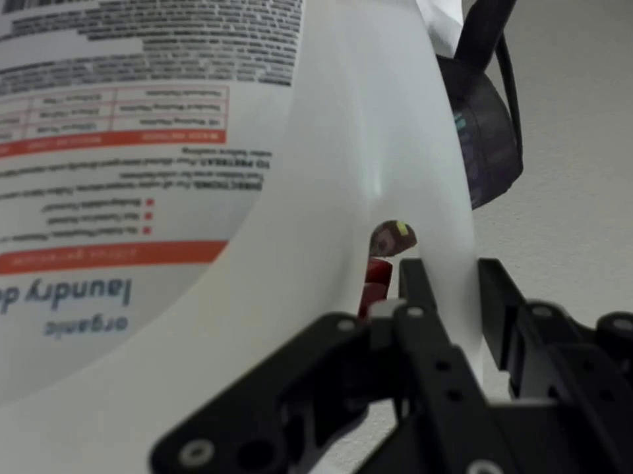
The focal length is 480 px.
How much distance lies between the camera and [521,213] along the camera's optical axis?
83.3 cm

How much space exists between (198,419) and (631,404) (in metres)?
0.078

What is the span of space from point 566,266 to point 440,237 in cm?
77.1

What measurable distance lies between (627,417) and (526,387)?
4.0cm

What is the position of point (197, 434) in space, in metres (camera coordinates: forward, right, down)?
(0.087, -0.021, 0.035)

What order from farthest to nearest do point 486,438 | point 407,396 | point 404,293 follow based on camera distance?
point 404,293, point 407,396, point 486,438

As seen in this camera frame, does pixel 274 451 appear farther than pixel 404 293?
No

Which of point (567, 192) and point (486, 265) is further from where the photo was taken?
point (567, 192)

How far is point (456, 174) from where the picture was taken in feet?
0.559

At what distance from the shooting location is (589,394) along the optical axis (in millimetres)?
85

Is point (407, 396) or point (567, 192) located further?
point (567, 192)

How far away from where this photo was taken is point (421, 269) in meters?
0.154

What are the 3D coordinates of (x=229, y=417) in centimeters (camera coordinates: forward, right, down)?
(9.1, -1.6, 3.3)

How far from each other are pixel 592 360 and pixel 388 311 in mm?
53

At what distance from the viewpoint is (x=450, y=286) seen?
0.158 m

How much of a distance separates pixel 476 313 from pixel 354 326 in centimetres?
5.9

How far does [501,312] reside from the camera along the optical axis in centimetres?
13.5

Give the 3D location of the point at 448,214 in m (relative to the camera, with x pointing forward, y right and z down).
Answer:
(0.165, 0.046, -0.008)

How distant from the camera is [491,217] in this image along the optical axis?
0.811 meters

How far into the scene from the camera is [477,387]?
8.9 centimetres

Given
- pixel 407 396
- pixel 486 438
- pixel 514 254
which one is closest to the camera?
pixel 486 438

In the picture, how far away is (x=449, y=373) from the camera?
0.093 m

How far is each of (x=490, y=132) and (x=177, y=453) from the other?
341mm
